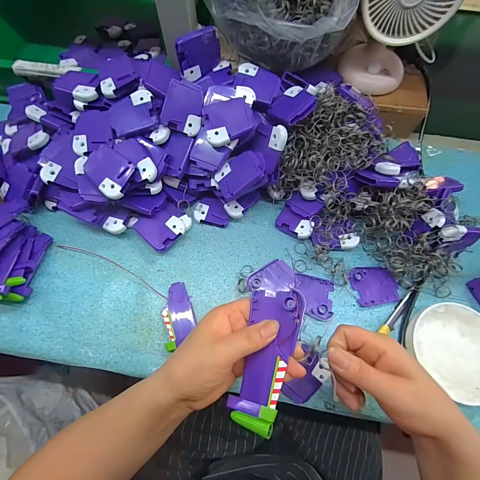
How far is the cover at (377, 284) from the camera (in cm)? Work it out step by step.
Endpoints: (350, 285), (398, 286)
Real size ≈ 6.4 cm
Size in the image = sqrt((398 - 350)^2 + (286 - 285)^2) = 48 px
Focal length ≈ 270 px
Depth = focal length * real size / size in the image = 270 * 6.4 / 48 = 36.0 cm
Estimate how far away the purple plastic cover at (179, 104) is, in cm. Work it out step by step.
Endpoints: (193, 83), (177, 131)
Real size ≈ 6.6 cm
Size in the image = sqrt((193 - 177)^2 + (131 - 83)^2) = 51 px
Depth = focal length * real size / size in the image = 270 * 6.6 / 51 = 34.9 cm
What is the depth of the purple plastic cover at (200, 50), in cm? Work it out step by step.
Endpoints: (191, 32), (204, 75)
Real size ≈ 6.0 cm
Size in the image = sqrt((204 - 191)^2 + (75 - 32)^2) = 45 px
Depth = focal length * real size / size in the image = 270 * 6.0 / 45 = 36.0 cm
